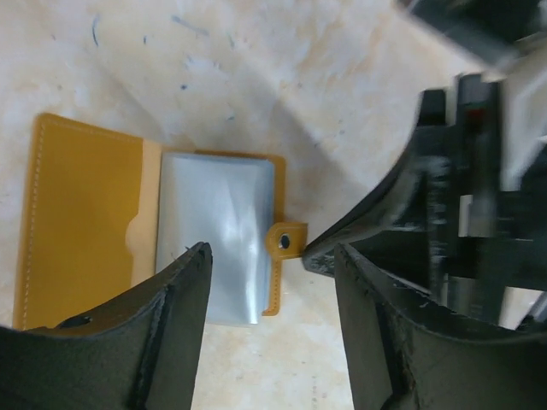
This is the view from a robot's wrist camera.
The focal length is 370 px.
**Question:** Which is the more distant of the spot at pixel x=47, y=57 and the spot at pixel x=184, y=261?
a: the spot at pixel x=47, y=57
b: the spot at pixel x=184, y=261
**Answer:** a

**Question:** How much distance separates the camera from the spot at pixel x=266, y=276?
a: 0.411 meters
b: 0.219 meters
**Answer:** b

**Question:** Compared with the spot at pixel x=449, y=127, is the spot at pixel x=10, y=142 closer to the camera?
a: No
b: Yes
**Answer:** a

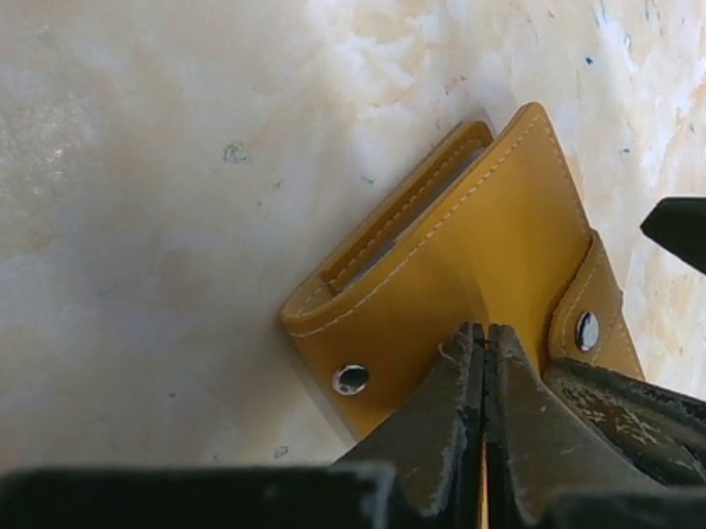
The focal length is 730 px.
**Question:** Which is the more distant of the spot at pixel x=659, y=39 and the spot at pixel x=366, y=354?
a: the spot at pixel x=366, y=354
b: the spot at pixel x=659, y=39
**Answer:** b

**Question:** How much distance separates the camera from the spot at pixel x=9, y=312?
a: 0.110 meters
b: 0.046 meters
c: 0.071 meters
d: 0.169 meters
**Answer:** a

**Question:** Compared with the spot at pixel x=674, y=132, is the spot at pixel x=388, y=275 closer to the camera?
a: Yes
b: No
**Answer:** a

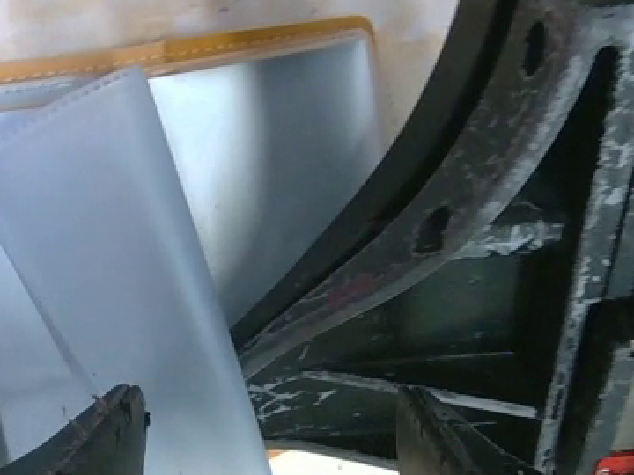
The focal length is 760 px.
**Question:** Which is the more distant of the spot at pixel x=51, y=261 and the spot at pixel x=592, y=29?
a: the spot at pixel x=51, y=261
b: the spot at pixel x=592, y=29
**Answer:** a

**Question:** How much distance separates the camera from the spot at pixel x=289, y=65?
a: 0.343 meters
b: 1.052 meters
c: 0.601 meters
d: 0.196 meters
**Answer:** d

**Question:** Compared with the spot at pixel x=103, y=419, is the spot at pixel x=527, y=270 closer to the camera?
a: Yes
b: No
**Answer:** b

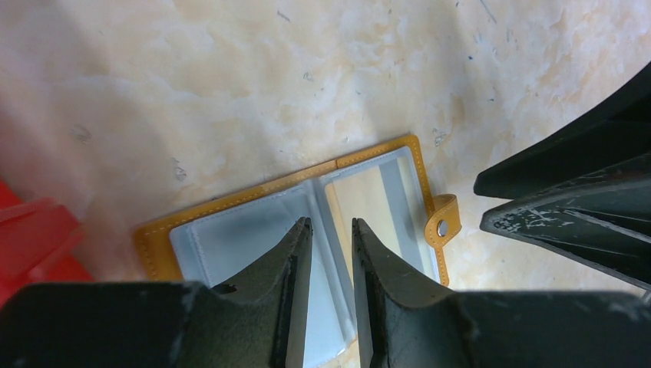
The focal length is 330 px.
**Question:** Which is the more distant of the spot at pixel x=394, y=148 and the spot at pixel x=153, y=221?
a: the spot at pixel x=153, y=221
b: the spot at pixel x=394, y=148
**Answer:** b

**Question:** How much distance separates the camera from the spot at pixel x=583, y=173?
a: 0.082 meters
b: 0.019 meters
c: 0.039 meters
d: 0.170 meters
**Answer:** d

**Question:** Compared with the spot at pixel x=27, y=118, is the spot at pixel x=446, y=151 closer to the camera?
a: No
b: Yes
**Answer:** a

